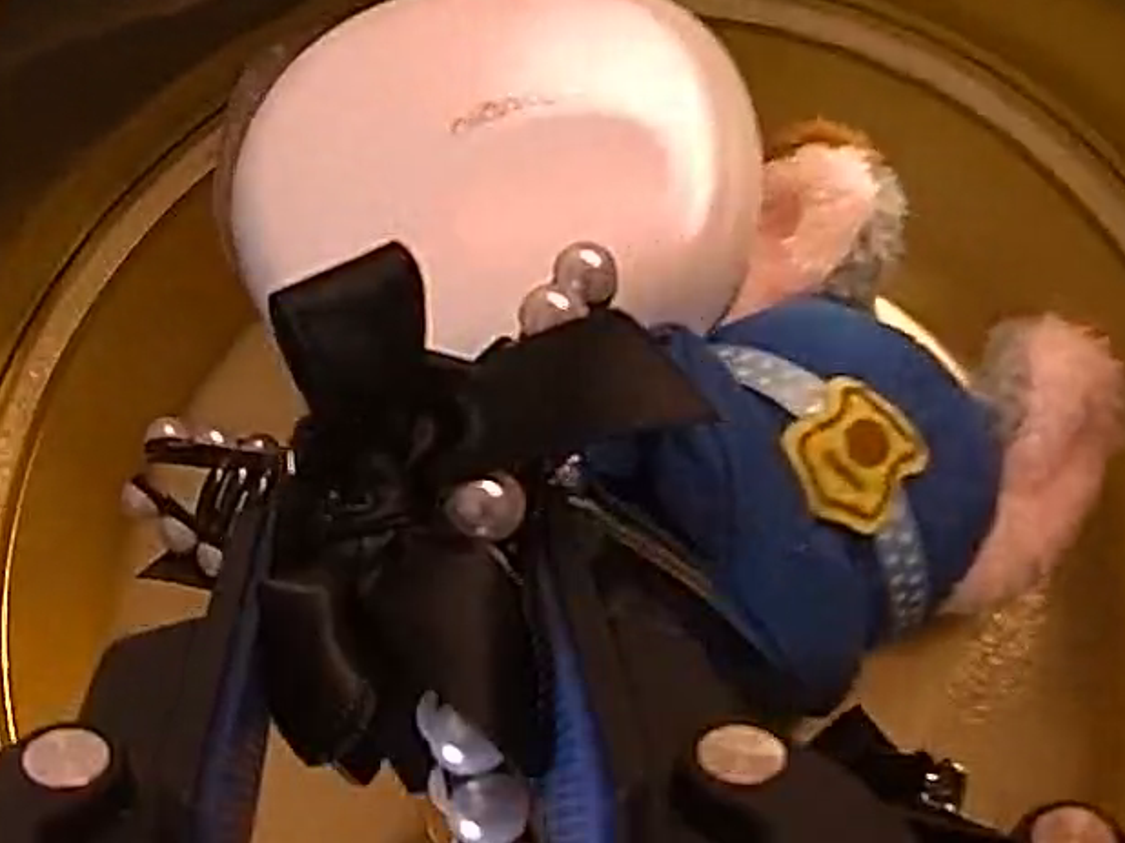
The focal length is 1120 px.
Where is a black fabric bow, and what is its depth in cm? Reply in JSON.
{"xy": [385, 605], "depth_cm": 10.4}
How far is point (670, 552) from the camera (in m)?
0.13
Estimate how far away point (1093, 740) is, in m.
0.15
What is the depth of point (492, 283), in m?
0.16
